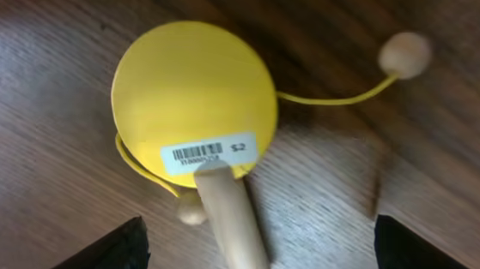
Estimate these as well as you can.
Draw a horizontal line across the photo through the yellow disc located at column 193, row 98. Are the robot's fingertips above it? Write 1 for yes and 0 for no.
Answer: 0
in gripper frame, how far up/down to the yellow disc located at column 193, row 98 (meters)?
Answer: up 0.046
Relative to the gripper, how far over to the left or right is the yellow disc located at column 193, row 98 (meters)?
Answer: left 0.017
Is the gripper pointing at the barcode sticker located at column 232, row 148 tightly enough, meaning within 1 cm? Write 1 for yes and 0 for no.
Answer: 0
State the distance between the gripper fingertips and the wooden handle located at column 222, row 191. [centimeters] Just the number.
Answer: 1.9
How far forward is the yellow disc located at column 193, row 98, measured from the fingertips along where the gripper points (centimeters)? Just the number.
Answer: 0.7
